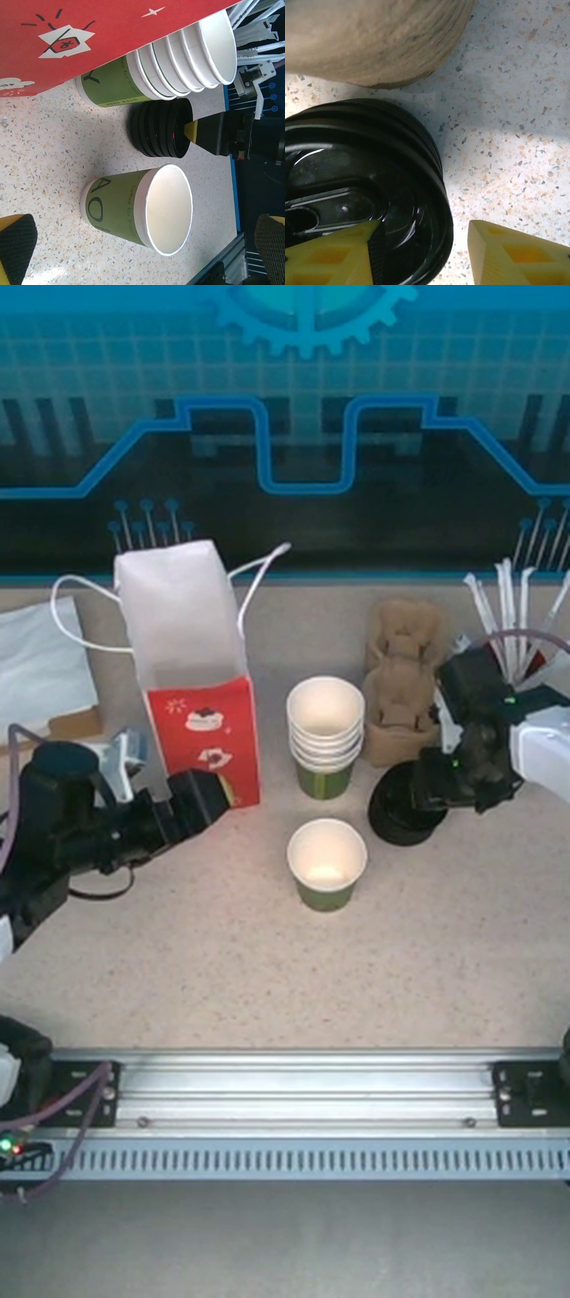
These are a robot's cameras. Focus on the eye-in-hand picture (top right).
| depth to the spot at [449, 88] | 5.5 in |
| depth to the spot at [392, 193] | 4.1 in |
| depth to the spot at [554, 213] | 5.8 in |
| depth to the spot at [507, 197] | 5.9 in |
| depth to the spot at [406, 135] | 3.6 in |
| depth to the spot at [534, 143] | 5.5 in |
